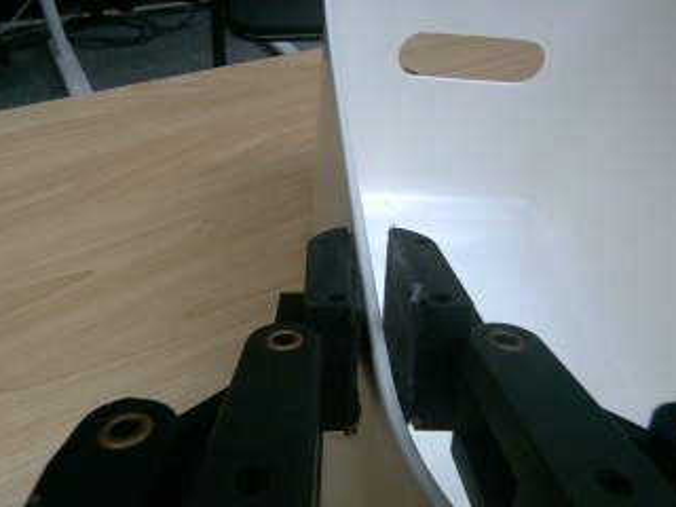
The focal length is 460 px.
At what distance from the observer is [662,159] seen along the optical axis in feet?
0.798

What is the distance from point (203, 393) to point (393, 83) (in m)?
0.199

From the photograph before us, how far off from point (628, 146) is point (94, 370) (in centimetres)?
30.7

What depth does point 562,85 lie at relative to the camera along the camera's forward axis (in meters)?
0.274

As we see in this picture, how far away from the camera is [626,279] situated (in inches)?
10.19

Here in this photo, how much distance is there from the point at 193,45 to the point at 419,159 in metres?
1.739

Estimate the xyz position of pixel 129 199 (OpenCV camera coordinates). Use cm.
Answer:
(-13.7, -3.5, 29.8)

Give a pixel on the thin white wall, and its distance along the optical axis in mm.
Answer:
(364, 286), 88 mm

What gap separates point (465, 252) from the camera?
28.5cm

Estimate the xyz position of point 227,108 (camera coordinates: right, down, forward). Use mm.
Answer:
(-93, -121, 382)

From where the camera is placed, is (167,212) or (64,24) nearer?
(167,212)

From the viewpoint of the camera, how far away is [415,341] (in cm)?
7.8

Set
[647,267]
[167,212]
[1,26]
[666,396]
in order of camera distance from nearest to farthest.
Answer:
[666,396], [647,267], [167,212], [1,26]

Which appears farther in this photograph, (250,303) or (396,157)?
(396,157)

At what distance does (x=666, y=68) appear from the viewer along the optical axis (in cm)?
24.0

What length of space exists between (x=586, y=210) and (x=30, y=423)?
0.318 metres

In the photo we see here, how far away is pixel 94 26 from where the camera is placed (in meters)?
1.763

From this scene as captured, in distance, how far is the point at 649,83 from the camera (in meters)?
0.249
